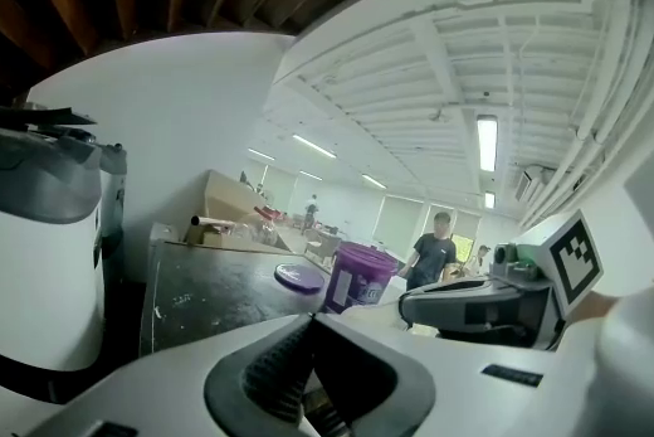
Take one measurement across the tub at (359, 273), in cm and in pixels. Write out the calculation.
Actual size ~ 13.4 cm
Edges: (331, 274), (385, 287)
Size in the image = sqrt((385 - 331)**2 + (287 - 274)**2) = 56 px
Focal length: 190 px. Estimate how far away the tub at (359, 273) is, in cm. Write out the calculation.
Distance from the camera = focal length * actual size / size in the image = 190 * 13.4 / 56 = 45.5 cm
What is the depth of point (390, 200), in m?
4.460
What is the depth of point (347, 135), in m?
3.479
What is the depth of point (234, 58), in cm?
114.3
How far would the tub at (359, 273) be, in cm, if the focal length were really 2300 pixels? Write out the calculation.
Distance from the camera = focal length * actual size / size in the image = 2300 * 13.4 / 56 = 550.4 cm
